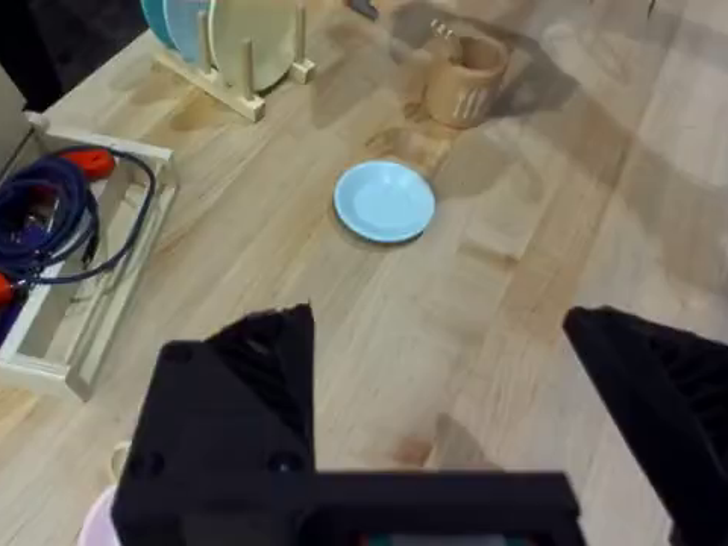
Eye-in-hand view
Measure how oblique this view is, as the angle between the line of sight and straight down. 32 deg
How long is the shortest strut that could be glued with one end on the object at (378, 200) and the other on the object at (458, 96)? 74 millimetres
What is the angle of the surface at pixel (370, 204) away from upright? 88 deg
